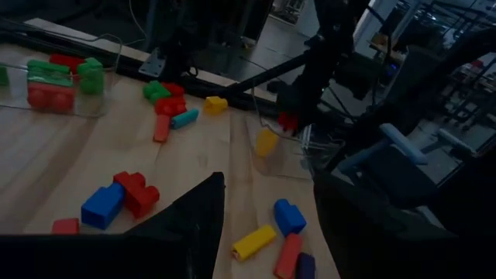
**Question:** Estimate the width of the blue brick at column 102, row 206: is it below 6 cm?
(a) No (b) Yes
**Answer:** b

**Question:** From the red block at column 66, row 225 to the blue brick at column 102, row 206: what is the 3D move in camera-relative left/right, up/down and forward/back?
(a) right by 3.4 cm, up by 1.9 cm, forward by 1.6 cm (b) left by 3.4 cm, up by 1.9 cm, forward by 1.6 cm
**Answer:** a

